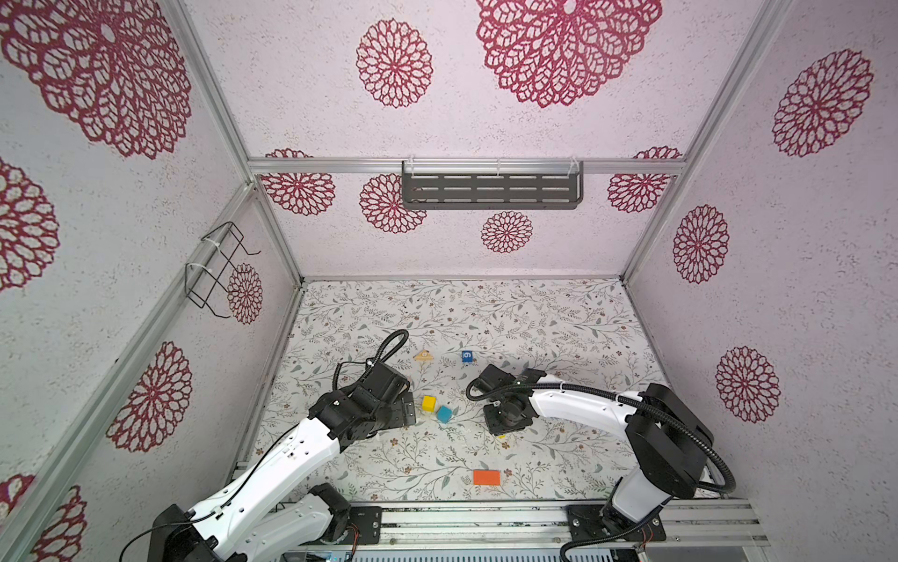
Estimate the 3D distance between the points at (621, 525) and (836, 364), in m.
0.47
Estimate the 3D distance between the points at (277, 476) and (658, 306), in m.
1.15
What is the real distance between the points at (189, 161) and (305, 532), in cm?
79.0
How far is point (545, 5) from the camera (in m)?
0.71
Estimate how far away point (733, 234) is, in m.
0.84
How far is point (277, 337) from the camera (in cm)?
113.6
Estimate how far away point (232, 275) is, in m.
0.92
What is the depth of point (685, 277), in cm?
99.2
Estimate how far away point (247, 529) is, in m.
0.44
